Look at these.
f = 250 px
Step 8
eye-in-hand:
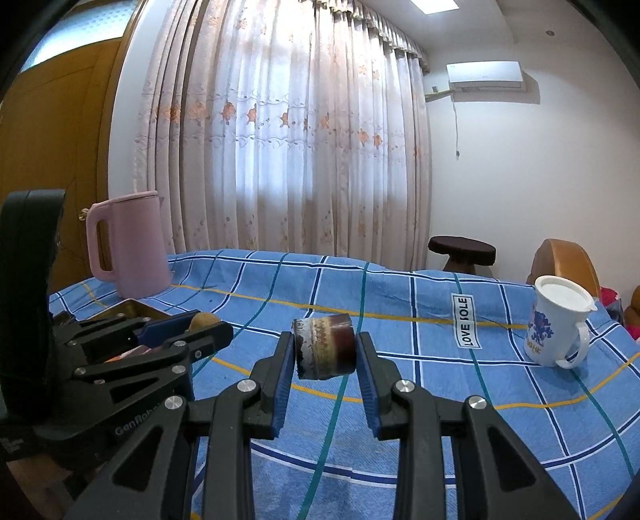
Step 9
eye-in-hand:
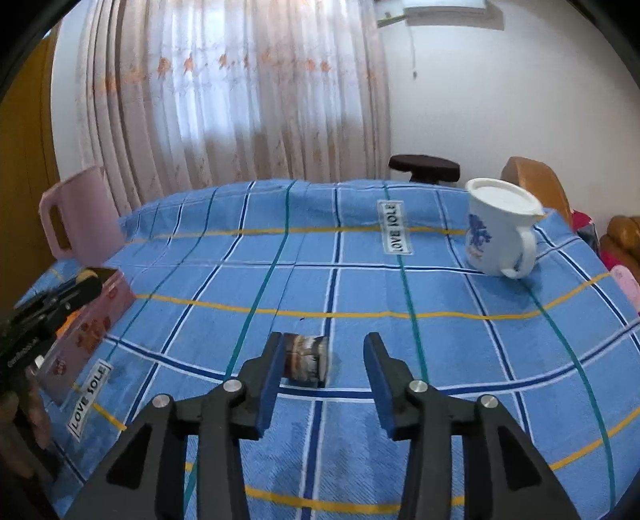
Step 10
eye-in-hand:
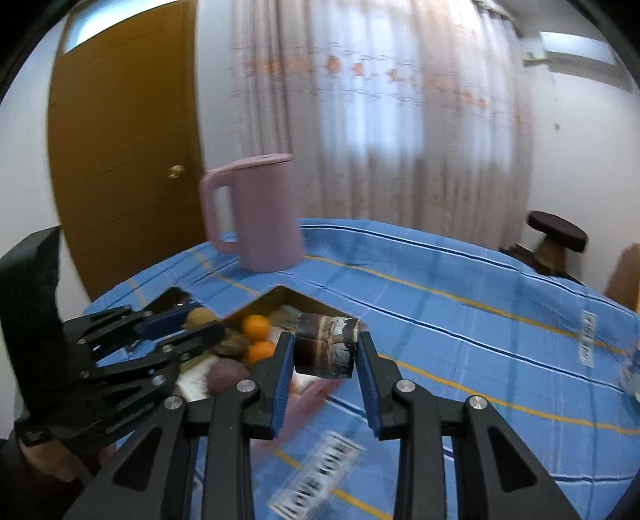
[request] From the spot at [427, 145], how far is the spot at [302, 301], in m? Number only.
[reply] 1.29
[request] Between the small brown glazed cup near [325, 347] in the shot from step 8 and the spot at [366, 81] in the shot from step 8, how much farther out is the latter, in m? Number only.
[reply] 1.27
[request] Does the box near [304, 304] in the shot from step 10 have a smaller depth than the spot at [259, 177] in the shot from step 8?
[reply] yes
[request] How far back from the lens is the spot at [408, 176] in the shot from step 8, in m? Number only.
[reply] 1.94
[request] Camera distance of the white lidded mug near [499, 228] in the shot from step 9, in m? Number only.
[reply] 0.21
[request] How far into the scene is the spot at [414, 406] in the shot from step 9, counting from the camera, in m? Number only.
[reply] 0.07
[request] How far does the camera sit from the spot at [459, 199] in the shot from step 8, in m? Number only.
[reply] 2.07
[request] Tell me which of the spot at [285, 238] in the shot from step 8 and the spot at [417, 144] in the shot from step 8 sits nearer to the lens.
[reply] spot at [285, 238] in the shot from step 8
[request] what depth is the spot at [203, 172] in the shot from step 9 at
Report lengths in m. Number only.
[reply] 1.07
